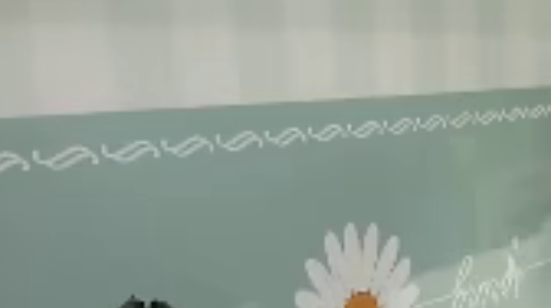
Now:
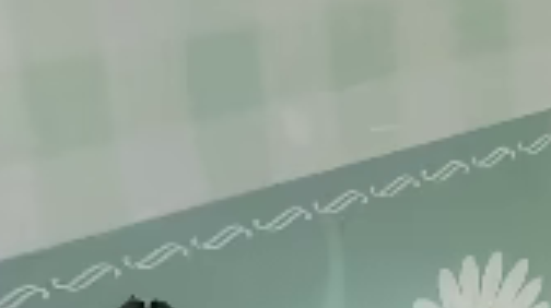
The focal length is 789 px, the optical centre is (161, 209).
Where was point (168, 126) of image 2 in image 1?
[82, 20]
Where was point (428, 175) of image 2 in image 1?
[313, 132]
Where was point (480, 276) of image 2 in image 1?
[360, 246]
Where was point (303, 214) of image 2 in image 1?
[206, 145]
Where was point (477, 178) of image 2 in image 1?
[353, 146]
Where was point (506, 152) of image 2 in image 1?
[376, 126]
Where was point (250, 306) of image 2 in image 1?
[156, 233]
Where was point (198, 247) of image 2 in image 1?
[106, 156]
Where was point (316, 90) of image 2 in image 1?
[217, 23]
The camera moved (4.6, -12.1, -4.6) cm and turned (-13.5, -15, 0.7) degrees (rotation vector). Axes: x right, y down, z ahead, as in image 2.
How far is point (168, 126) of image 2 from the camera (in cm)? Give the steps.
Same point in image 1: (82, 20)
Lens distortion: small
With the camera's turn undone = (82, 20) rotated by (13.5, 15, -0.7) degrees = (289, -196)
Disparity in y = -196 - 126 = -322 px
Pixels from centre = -196 - 209 = -405 px
Depth = (focal length × move down - pixels from centre × move ahead) / disparity = (789 × (-12.1) - (-405) × (-4.6)) / (-322) = (-9546.9 - 1863) / (-322) = -11409.9 / (-322) = 35.4 cm
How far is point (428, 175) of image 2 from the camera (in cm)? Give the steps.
Same point in image 1: (313, 132)
Lens distortion: small
With the camera's turn undone = (313, 132) rotated by (13.5, 15, -0.7) degrees = (559, -86)
Disparity in y = -86 - 175 = -261 px
Pixels from centre = -86 - 209 = -295 px
Depth = (focal length × move down - pixels from centre × move ahead) / disparity = (789 × (-12.1) - (-295) × (-4.6)) / (-261) = (-9546.9 - 1357) / (-261) = -10903.9 / (-261) = 41.8 cm
